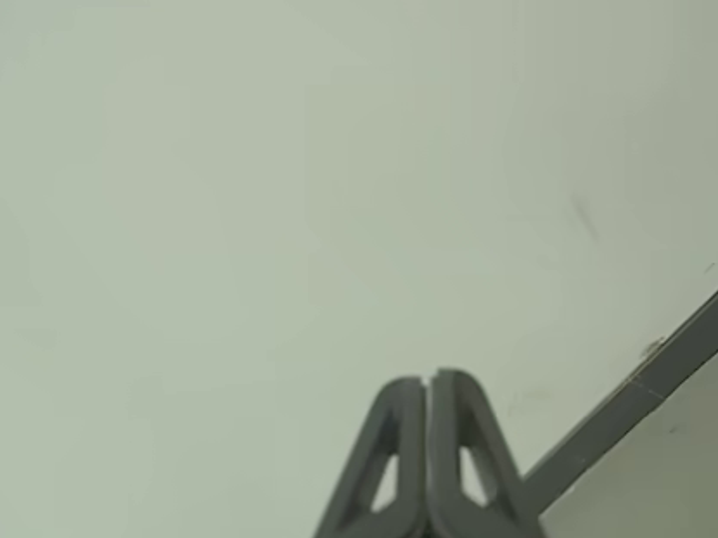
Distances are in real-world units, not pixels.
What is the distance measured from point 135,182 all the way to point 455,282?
0.826 ft

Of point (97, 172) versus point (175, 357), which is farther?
point (175, 357)

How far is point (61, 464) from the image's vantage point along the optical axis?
0.796 meters

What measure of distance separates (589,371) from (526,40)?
303 millimetres

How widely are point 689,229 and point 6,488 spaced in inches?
25.91

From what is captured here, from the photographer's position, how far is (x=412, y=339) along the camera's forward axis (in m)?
0.710

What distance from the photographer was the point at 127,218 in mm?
642

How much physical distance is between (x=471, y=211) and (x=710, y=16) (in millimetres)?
201

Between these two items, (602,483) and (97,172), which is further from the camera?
(602,483)

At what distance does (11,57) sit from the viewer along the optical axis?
1.875ft

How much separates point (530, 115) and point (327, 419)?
32.6 cm

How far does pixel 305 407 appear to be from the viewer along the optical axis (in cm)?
75.5

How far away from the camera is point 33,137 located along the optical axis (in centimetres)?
60.3

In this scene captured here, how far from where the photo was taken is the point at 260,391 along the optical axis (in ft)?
2.443

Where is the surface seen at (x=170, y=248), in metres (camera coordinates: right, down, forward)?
(-0.141, -0.015, 0.657)

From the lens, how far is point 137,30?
1.844 feet

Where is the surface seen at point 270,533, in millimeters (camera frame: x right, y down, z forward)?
(-90, 273, 860)

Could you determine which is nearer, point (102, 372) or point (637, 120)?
point (637, 120)

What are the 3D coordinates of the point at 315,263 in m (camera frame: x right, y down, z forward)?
(-0.032, -0.003, 0.665)

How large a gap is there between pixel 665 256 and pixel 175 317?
390 mm

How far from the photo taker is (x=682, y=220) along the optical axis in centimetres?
64.5
